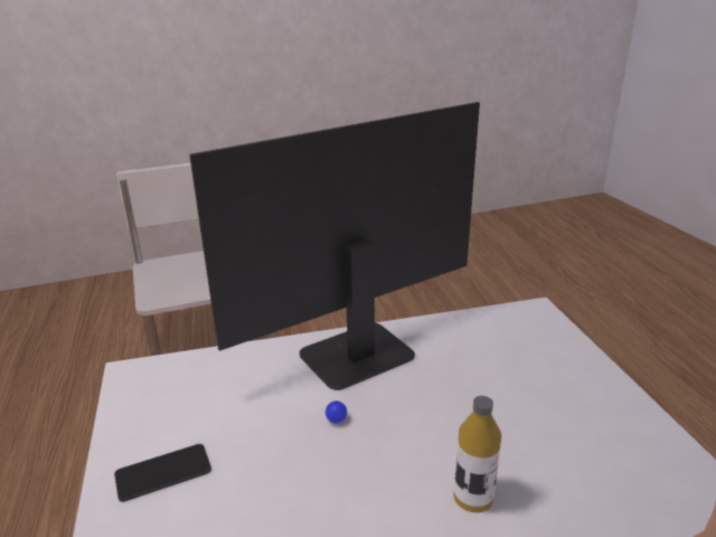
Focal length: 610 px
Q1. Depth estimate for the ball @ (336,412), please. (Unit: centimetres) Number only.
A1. 113.7

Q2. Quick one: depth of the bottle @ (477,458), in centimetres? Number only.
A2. 92.2

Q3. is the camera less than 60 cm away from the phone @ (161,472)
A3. no

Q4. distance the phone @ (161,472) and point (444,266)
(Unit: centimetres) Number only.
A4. 73.0

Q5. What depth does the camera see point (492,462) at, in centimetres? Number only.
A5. 93.1

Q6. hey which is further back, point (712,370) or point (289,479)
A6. point (712,370)

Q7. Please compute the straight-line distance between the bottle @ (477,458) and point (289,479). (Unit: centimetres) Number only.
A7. 32.9

